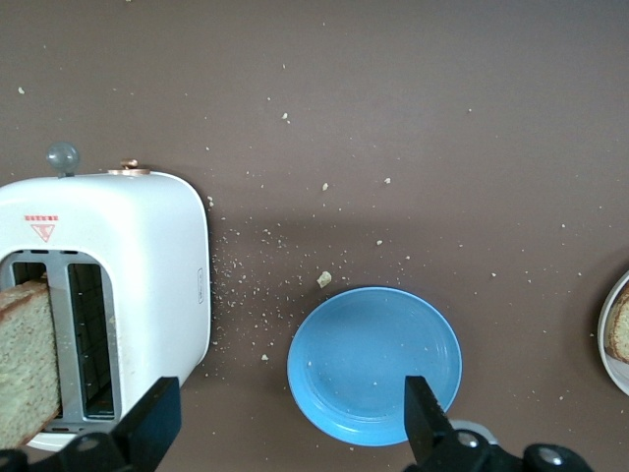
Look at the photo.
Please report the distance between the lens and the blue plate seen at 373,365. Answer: around 45.0 centimeters
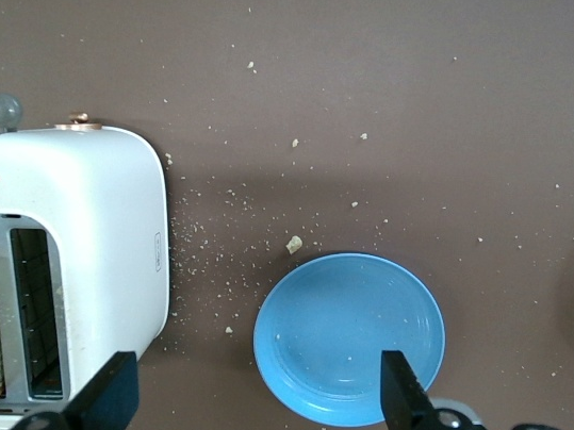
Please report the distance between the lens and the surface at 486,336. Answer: around 45.1 centimeters
